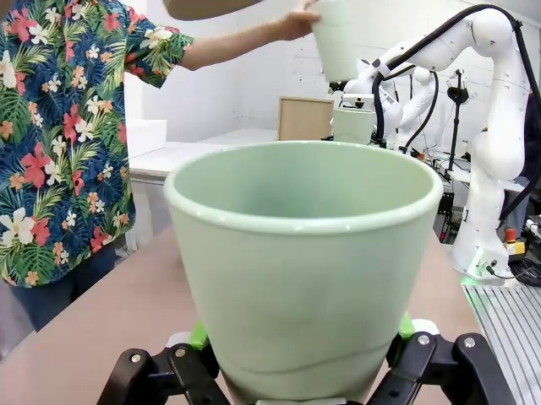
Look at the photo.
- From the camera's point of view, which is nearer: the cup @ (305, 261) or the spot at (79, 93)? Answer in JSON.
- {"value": "cup @ (305, 261)"}
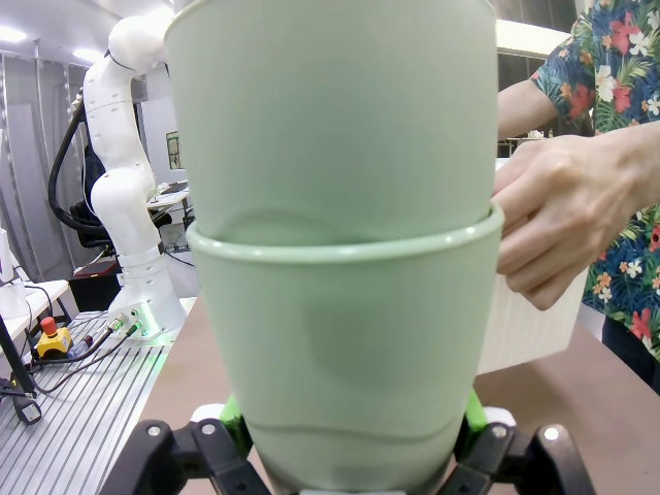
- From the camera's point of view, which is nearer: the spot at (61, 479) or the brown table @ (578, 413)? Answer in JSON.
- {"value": "brown table @ (578, 413)"}
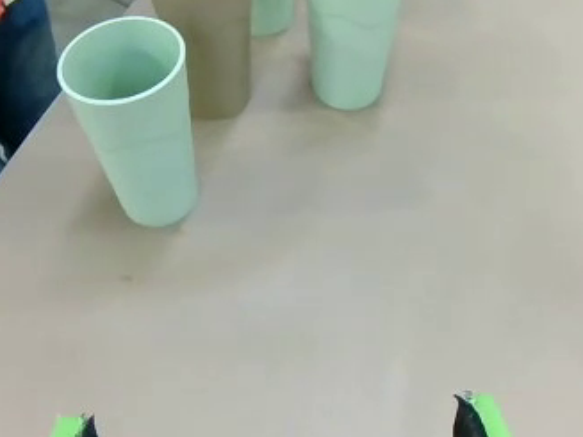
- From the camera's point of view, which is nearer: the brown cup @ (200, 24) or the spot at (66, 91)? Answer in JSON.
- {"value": "spot at (66, 91)"}
